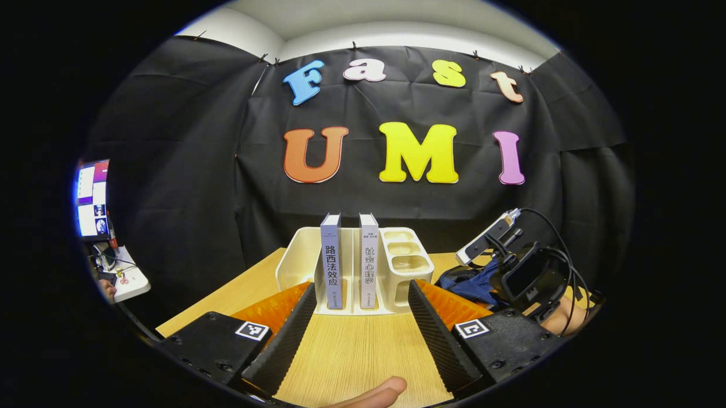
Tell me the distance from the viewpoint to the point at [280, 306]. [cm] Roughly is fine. 10 cm
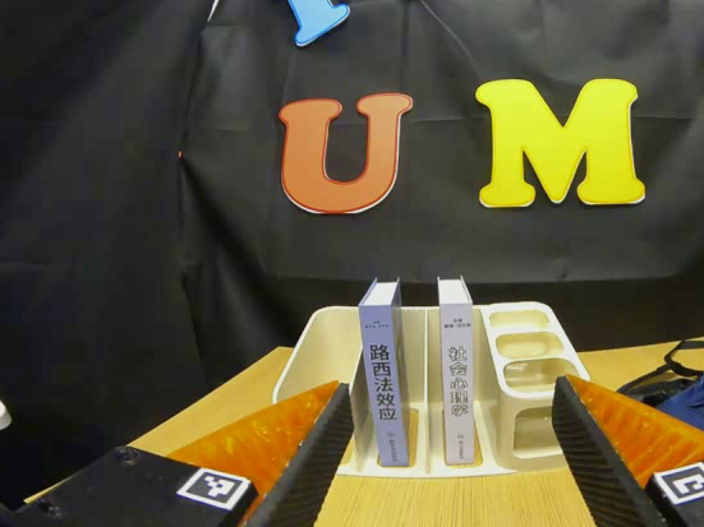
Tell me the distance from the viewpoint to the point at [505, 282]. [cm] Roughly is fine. 74 cm
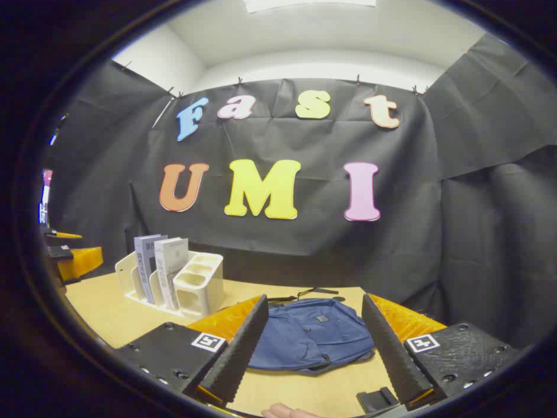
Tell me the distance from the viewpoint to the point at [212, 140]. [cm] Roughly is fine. 98 cm
